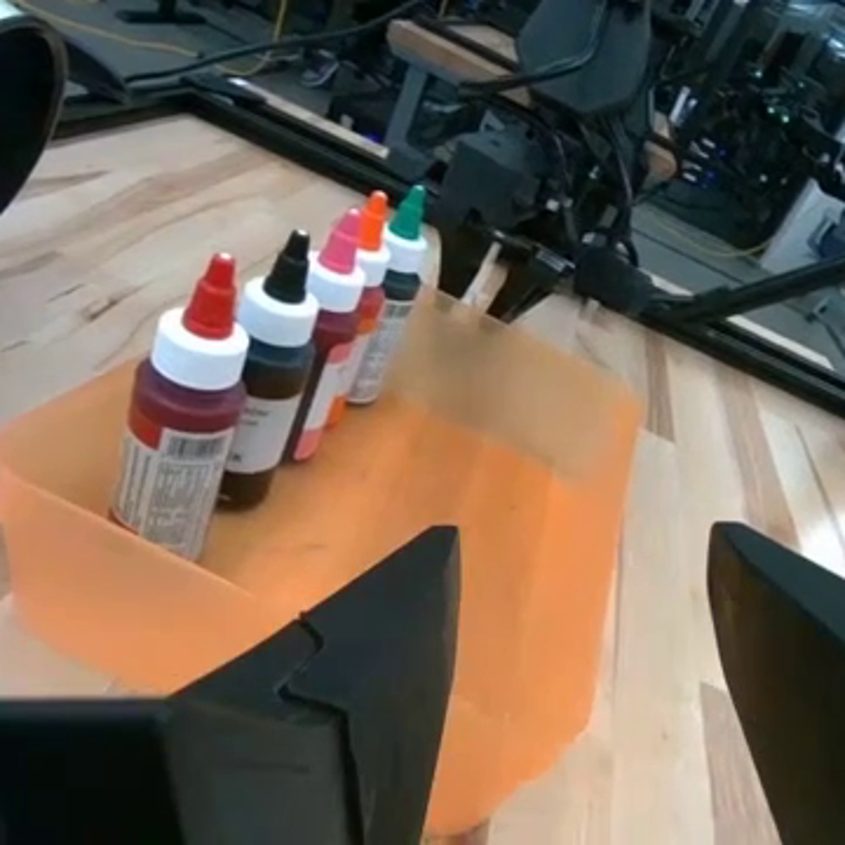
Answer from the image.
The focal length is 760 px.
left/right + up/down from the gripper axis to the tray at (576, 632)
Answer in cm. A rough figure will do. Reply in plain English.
You'd move 1 centimeter right and 10 centimeters down.
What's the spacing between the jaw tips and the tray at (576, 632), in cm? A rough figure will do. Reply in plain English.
Around 17 centimeters to the tray at (576, 632).
